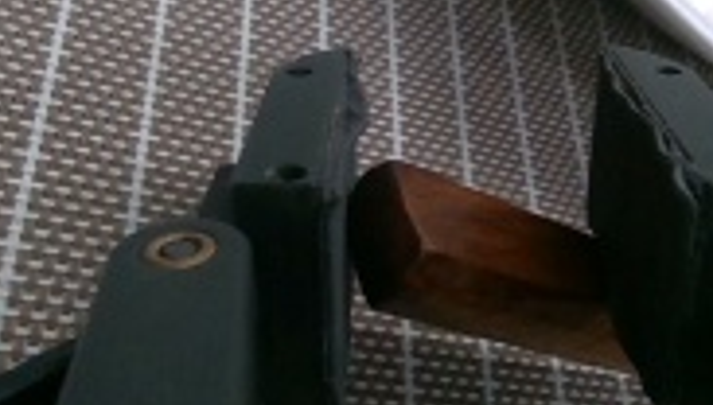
the spot at pixel x=368, y=352 distance to camera	114 mm
the brown wooden handle at x=481, y=266 / the spot at pixel x=103, y=235 distance	46 mm
distance from the spot at pixel x=146, y=83 to the spot at pixel x=446, y=107	50 mm
